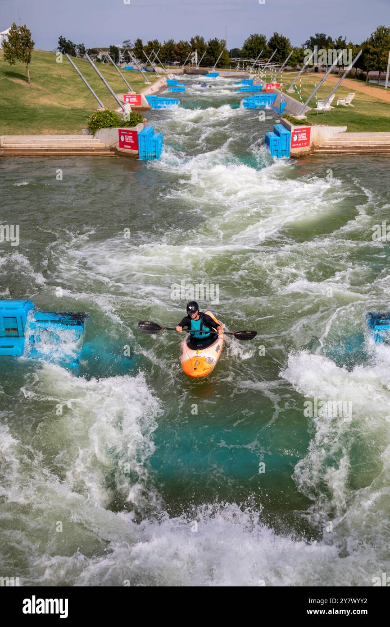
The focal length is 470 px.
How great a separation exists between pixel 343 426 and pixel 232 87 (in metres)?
57.0

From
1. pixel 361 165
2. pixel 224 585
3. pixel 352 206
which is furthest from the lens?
pixel 361 165

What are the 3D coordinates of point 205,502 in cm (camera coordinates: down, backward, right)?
(290, -724, 16)

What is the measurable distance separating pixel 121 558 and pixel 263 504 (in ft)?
7.27

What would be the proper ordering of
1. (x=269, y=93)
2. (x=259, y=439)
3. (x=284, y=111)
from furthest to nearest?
(x=269, y=93) > (x=284, y=111) > (x=259, y=439)

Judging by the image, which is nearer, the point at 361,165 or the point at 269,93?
the point at 361,165

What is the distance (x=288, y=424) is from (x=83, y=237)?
34.8 feet

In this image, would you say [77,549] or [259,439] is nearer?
[77,549]

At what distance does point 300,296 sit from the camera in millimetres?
12430

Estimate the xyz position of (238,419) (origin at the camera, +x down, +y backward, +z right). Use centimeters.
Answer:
(197, -876, 80)

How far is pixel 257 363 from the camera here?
33.5 ft

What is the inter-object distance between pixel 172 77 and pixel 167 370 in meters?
67.3

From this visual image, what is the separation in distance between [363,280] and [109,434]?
8.42 meters

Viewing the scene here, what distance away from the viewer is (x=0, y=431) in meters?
8.56

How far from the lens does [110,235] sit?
54.3 ft

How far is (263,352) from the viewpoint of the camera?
10.5 m

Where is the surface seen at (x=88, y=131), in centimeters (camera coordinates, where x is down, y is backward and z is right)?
(-1046, -2719, -613)

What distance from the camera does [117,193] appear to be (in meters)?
20.4

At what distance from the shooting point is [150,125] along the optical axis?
31625 mm

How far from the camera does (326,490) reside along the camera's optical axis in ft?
24.3

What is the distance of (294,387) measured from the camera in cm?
947

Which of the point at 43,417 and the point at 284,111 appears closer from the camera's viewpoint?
the point at 43,417

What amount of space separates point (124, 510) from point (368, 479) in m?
3.88
